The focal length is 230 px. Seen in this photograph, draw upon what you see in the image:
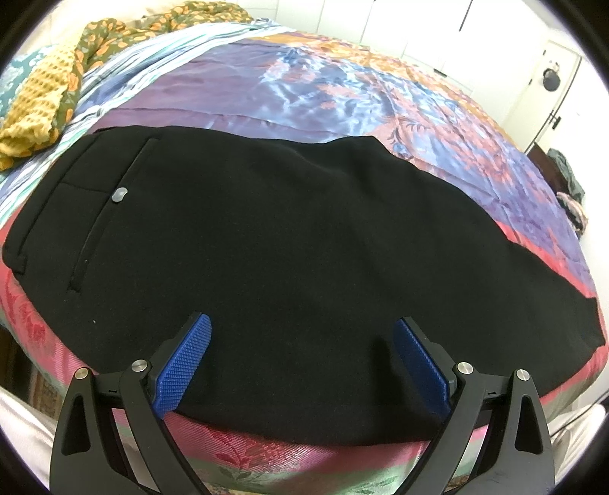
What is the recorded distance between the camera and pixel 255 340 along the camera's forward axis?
105 mm

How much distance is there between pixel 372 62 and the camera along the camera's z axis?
26.06 inches

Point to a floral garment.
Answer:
(114, 34)

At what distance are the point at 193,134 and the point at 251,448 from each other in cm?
21.2

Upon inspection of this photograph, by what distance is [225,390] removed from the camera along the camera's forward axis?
89 mm

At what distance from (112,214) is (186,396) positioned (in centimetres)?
11.9

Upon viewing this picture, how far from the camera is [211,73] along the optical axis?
316 mm

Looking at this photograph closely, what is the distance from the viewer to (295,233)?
14.0cm

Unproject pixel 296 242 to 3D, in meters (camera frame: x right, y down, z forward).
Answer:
(-0.003, -0.006, 0.137)

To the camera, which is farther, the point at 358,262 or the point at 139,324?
the point at 358,262

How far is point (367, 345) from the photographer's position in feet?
0.37

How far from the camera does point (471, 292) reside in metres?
0.14

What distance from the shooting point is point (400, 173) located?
7.59 inches

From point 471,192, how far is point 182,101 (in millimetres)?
437

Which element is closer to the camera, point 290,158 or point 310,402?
point 310,402

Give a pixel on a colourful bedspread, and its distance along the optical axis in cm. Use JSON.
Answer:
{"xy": [304, 87], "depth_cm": 33.1}

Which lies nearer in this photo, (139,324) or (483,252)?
(139,324)

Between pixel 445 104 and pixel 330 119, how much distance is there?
21.30 inches

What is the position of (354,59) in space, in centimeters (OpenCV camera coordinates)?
(18.6, -68.0, 60.6)

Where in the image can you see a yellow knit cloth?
(34, 110)
